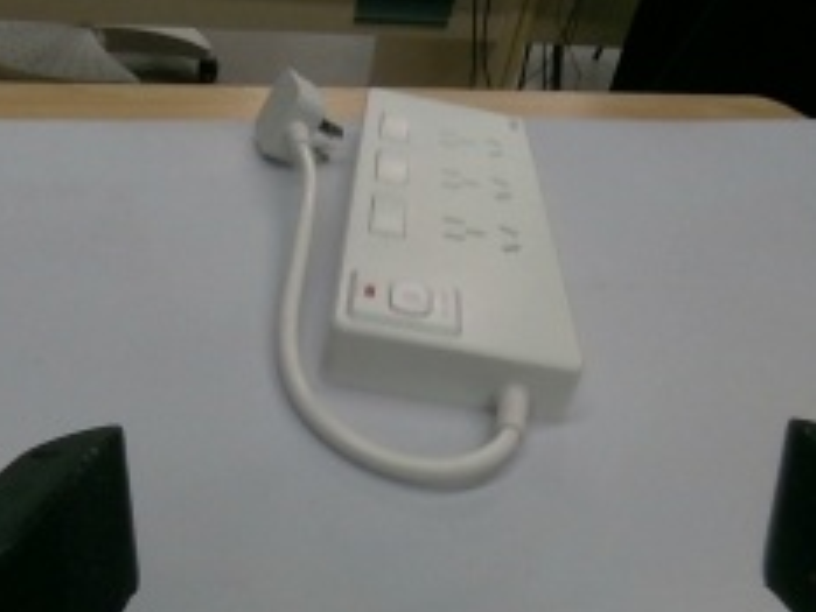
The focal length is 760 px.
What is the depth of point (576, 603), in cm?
21.1
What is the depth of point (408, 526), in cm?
22.0
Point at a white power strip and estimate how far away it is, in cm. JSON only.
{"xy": [453, 319], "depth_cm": 25.8}
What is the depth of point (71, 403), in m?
0.232
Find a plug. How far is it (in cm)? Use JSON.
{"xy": [292, 106], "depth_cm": 35.3}
